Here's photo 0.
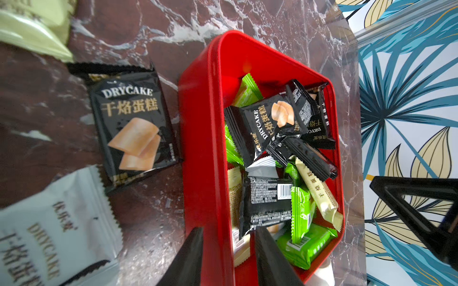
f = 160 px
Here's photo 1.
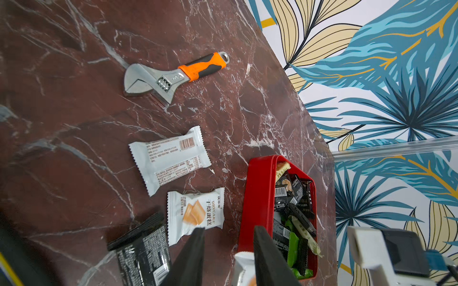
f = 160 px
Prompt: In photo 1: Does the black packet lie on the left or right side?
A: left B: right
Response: A

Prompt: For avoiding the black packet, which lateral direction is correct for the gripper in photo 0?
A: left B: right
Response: B

